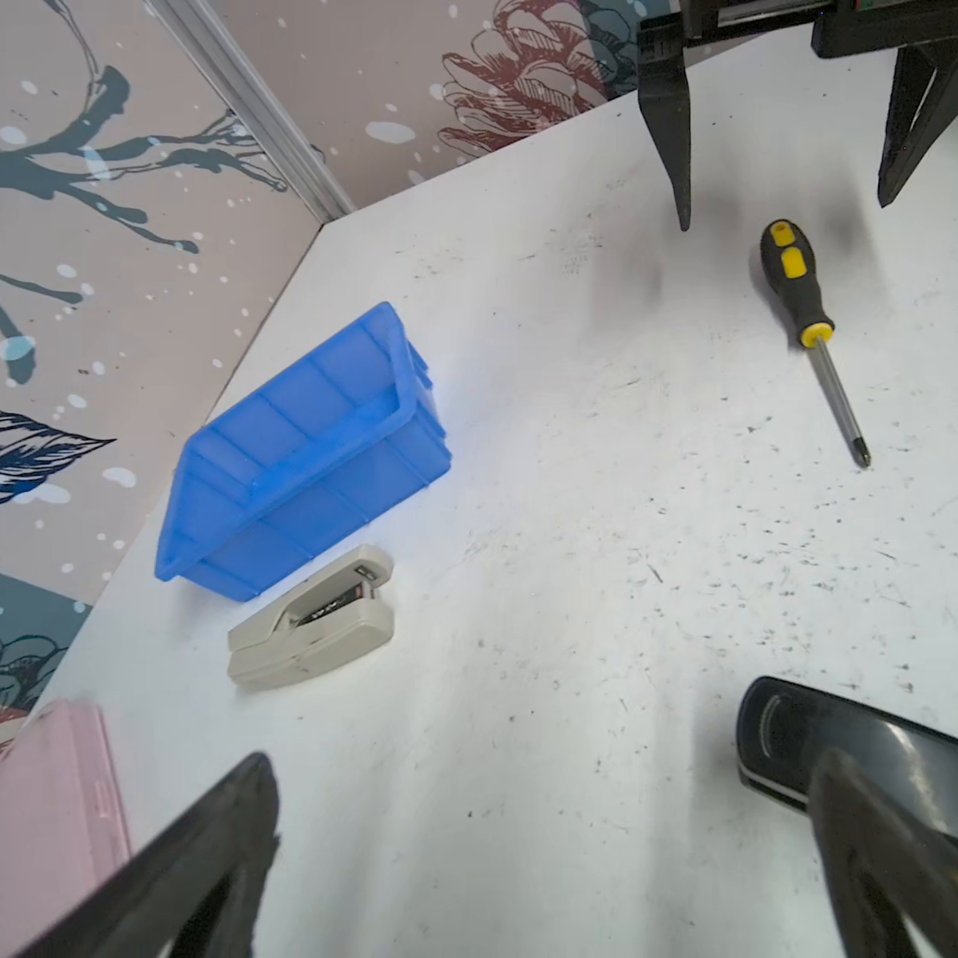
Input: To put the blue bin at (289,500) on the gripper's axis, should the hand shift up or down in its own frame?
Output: down
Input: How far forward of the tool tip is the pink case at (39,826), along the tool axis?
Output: approximately 12.9 cm
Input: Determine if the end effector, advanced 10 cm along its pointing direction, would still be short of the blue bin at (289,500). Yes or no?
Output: yes
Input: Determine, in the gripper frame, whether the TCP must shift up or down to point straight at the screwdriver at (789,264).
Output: up
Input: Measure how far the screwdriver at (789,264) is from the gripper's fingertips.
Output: approximately 28.7 cm
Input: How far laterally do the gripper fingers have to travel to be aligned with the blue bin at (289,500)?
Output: left 14.9 cm
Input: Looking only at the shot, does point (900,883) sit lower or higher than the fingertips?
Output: lower
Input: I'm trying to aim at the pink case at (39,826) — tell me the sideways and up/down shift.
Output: left 28.1 cm, then down 21.8 cm
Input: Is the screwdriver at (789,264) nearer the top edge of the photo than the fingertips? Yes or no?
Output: yes
